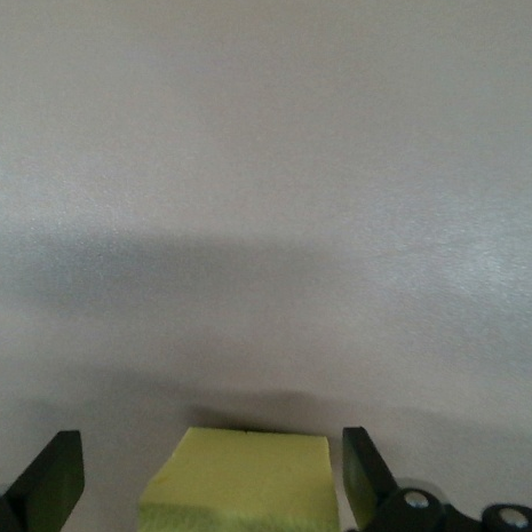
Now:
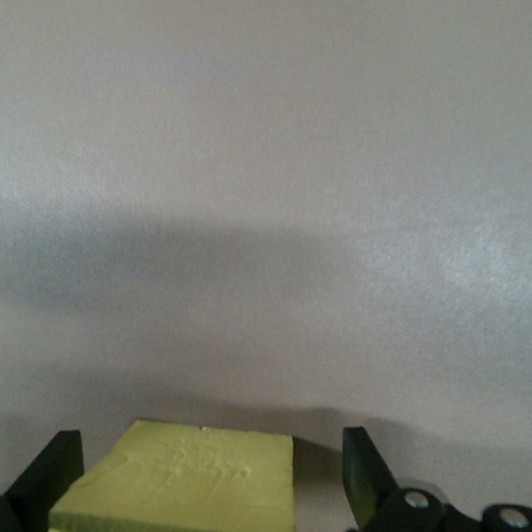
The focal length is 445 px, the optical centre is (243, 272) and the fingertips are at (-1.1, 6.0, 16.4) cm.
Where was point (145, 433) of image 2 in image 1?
[200, 437]
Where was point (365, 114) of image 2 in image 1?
[372, 153]
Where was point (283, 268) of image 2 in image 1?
[302, 285]
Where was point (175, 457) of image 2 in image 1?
[230, 457]
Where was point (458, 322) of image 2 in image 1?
[465, 329]
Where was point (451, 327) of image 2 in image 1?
[459, 334]
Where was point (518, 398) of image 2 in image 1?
[523, 394]
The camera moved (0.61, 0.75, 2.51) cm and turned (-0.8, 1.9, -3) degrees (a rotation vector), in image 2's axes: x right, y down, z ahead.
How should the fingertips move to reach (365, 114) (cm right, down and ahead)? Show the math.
In image 1: (372, 153)
Lens distortion: small
Without the rotation = (372, 153) rotated by (0.8, -1.9, 3) degrees = (363, 154)
Parallax in y = 154 - 114 = 40 px
Pixels from centre = 154 - 272 = -118 px
Depth = (focal length · move down - pixels from centre · move ahead) / parallax = (445 · 0.75 - (-118) · 2.51) / 40 = (333.75 - (-296.18)) / 40 = 629.93 / 40 = 15.7 cm
Right of the camera = (x - centre x) · depth / focal length = (365 - 243) · 15.7 / 445 = 4.3 cm
Down from the camera = (y - centre y) · depth / focal length = (114 - 272) · 15.7 / 445 = -5.6 cm
From the fingertips = (right, down, depth) - fingertips = (4.3, -5.6, 15.7) - (-1.1, 6.0, 16.4) = (5.4, -11.6, -0.7) cm
Is that point where the fingertips would close? no
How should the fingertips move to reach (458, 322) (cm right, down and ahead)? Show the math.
In image 1: (465, 329)
Lens distortion: small, but there's too little parallax to triangulate reliably
Estimated depth ≈ 15.6 cm
Right of the camera = (x - centre x) · depth / focal length = (458 - 243) · 15.6 / 445 = 7.5 cm
Down from the camera = (y - centre y) · depth / focal length = (322 - 272) · 15.6 / 445 = 1.8 cm
From the fingertips = (right, down, depth) - fingertips = (7.5, 1.8, 15.6) - (-1.1, 6.0, 16.4) = (8.6, -4.2, -0.8) cm
Is that point where the fingertips would close? no
